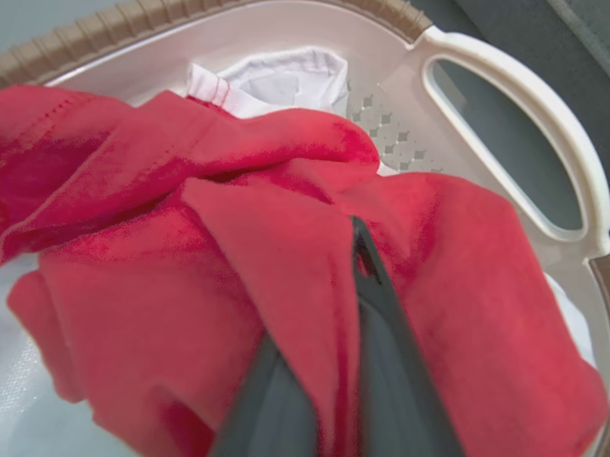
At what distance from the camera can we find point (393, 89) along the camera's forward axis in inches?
6.71

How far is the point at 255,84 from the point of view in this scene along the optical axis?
0.172 meters

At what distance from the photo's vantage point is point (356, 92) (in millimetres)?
182

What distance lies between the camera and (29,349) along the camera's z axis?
0.176 meters

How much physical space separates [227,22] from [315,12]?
0.119 feet

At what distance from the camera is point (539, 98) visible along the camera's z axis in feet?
0.416

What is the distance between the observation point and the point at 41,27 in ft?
0.857

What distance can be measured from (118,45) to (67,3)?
201 mm

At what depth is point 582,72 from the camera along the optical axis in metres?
0.234

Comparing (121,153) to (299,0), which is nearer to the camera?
(121,153)

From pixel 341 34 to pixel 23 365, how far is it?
203 millimetres

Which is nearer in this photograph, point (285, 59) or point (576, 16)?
point (285, 59)

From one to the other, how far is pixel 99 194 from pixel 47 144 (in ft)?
0.073

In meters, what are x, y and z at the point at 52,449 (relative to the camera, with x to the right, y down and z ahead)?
(-0.112, 0.099, 0.176)

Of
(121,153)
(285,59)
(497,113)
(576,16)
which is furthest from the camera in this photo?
(497,113)

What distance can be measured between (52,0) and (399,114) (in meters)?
0.266

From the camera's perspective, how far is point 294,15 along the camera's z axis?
15.1 cm

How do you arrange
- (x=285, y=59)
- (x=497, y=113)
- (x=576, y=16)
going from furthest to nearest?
1. (x=497, y=113)
2. (x=576, y=16)
3. (x=285, y=59)

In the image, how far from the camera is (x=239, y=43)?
6.14 inches

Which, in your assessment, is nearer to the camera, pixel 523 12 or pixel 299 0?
pixel 299 0

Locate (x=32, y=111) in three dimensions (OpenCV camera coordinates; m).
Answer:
(-0.078, -0.034, 0.110)

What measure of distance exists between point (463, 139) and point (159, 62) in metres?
0.130

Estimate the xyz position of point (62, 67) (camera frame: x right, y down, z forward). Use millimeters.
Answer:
(-79, -53, 124)
